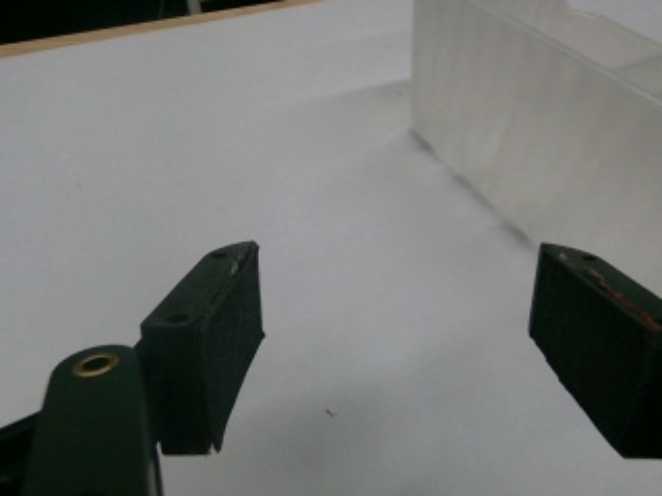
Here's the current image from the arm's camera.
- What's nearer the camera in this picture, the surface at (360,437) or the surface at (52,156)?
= surface at (360,437)
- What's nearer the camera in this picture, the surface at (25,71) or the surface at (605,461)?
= surface at (605,461)
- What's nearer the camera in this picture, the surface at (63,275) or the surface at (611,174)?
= surface at (611,174)
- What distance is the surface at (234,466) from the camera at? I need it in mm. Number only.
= 152
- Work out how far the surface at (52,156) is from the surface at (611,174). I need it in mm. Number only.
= 284
